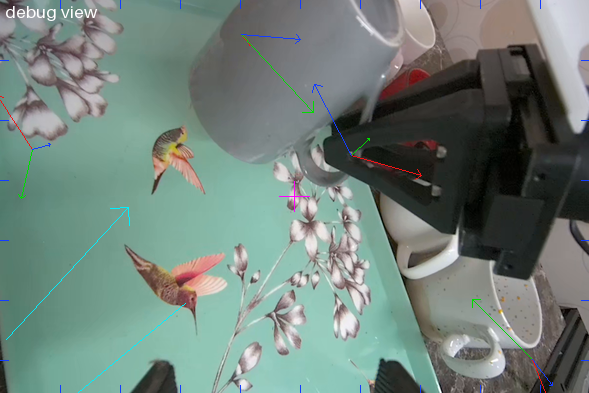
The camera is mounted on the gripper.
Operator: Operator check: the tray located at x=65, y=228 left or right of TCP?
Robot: left
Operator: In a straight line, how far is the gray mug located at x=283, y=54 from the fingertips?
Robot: about 5.0 inches
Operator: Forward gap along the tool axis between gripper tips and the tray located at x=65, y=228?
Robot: about 4.0 inches
